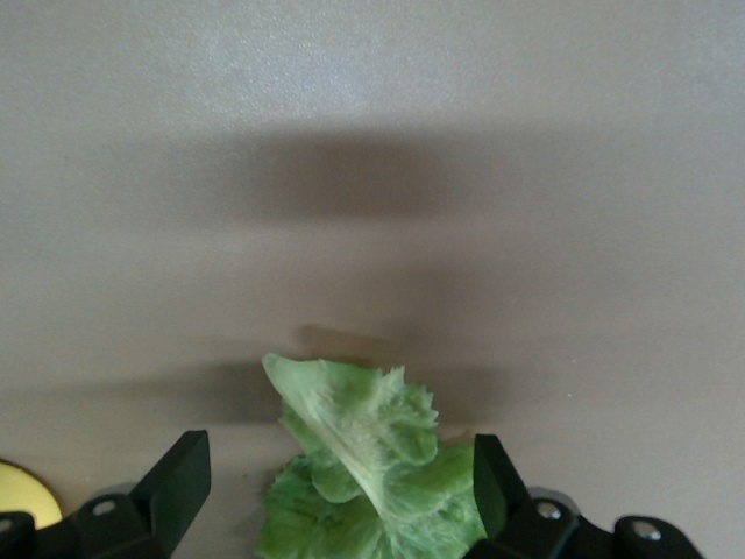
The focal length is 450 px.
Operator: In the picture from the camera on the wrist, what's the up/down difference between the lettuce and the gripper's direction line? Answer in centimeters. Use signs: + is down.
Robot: +2.4
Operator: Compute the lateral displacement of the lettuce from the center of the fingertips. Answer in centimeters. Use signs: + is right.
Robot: +1.1
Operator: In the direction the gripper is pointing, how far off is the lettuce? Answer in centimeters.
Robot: 1.0
